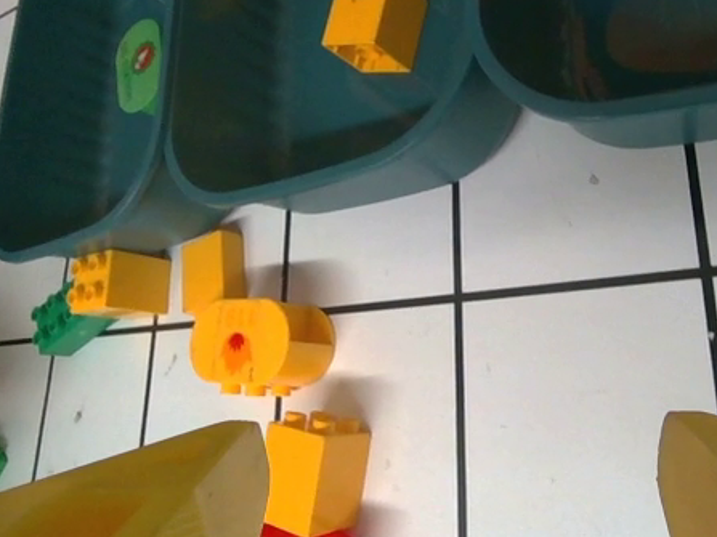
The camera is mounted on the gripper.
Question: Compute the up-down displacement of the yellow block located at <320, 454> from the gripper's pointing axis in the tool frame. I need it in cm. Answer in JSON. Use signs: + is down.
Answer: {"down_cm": 12.2}

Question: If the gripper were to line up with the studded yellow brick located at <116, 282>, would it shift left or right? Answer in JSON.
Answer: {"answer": "left"}

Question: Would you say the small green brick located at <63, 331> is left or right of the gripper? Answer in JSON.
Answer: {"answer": "left"}

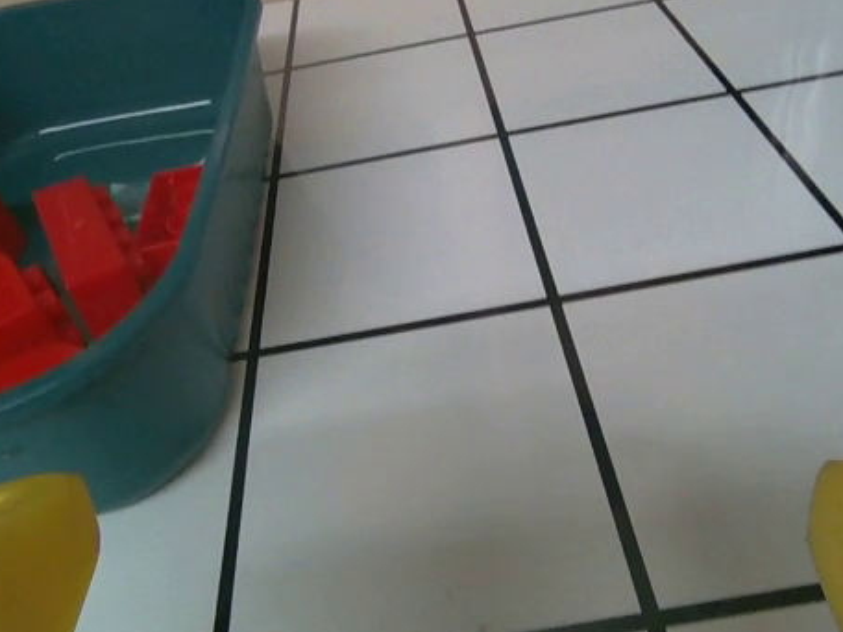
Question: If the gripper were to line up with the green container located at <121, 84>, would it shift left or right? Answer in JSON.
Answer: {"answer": "left"}

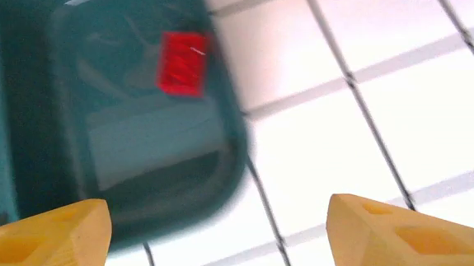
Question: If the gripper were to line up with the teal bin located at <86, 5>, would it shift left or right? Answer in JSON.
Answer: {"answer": "left"}

